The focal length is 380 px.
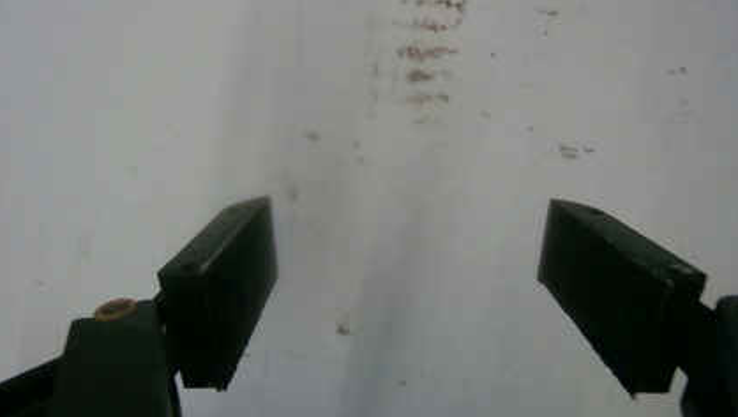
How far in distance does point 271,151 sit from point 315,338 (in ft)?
0.334

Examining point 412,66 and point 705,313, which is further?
point 412,66

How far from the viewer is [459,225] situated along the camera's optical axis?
191mm

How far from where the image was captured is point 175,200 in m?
0.206

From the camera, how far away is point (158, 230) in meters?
0.209

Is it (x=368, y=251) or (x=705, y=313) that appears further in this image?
(x=368, y=251)

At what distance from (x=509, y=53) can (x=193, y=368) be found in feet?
0.587

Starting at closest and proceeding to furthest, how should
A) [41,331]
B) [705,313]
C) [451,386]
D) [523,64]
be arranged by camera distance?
[705,313], [523,64], [451,386], [41,331]

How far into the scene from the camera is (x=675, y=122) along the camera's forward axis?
0.175m

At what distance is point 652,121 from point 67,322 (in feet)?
1.074

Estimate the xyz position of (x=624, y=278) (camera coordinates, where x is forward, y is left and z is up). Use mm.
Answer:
(73, -49, -13)

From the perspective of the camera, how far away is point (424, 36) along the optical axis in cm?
18.3

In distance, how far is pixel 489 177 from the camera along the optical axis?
7.35 inches

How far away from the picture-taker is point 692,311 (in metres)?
0.065

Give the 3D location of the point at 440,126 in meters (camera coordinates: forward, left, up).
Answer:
(0.186, -0.035, 0.040)

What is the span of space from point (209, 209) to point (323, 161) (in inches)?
2.65

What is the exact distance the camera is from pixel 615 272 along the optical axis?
0.075 metres

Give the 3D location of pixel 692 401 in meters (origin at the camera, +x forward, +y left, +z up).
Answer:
(0.063, -0.054, -0.032)

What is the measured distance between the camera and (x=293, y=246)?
20.1cm

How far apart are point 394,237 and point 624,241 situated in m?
0.125

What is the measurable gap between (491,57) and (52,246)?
0.258m

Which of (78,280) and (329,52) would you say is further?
(78,280)

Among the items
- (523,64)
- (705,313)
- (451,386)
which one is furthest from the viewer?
(451,386)
